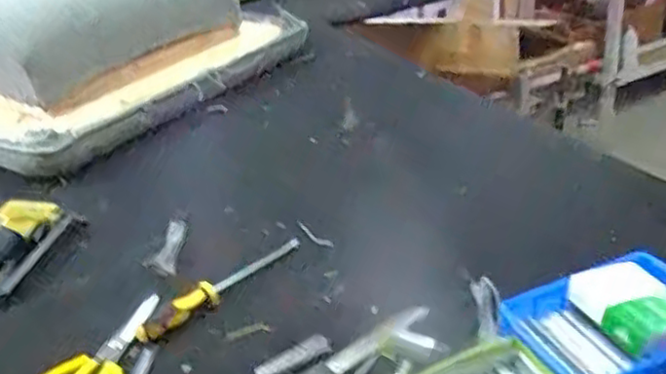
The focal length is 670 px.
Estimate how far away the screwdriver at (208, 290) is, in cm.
85.3
